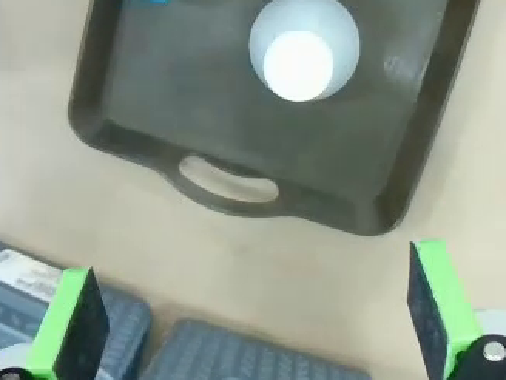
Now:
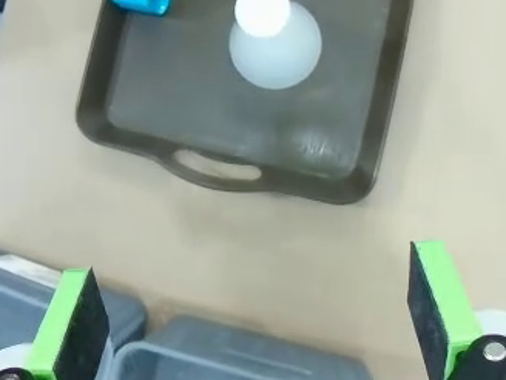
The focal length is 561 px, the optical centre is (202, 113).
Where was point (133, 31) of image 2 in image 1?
[132, 17]
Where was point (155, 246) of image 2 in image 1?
[159, 251]
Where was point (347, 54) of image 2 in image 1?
[389, 64]
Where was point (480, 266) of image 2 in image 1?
[498, 295]
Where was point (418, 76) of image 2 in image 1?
[466, 94]
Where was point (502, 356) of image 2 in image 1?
on the gripper
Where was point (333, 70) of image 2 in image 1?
[371, 81]
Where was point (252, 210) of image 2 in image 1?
[265, 225]
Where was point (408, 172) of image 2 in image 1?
[439, 198]
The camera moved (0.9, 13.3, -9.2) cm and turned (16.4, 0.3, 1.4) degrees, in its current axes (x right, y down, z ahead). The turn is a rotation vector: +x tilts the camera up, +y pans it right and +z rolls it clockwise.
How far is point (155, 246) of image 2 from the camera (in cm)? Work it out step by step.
Match in image 1: (159, 251)
Lens distortion: small
Without the rotation = (159, 251) rotated by (-16.4, -0.3, -1.4) degrees = (156, 441)
Disparity in y = 441 - 246 = 195 px
Pixels from centre = 441 - 113 = 328 px
Depth = (focal length * move down - pixels from centre * move ahead) / disparity = (561 * 13.3 - 328 * (-9.2)) / 195 = (7461.3 - (-3017.6)) / 195 = 10478.9 / 195 = 53.7 cm
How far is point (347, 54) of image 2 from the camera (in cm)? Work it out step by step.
Match in image 1: (389, 64)
Lens distortion: too large to triangulate
Depth by eye ~ 50.6 cm
